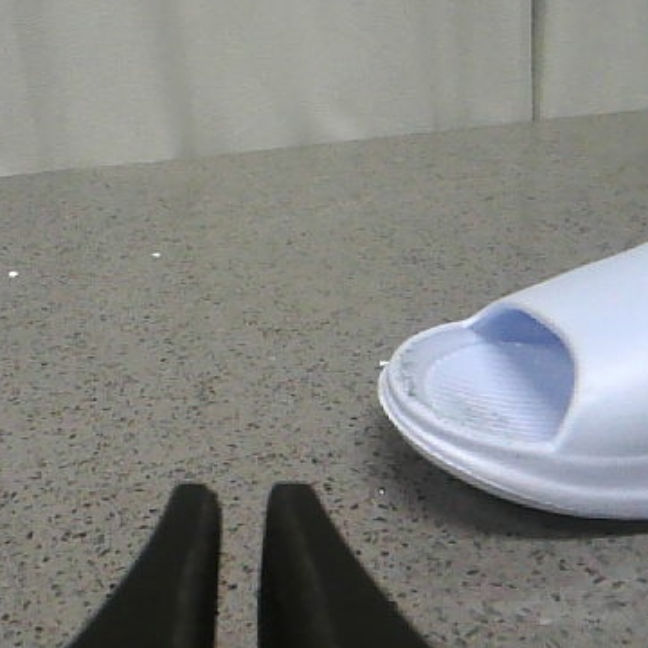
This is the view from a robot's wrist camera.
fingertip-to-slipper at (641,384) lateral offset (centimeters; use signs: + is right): 10
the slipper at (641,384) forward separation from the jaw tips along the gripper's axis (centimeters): 11
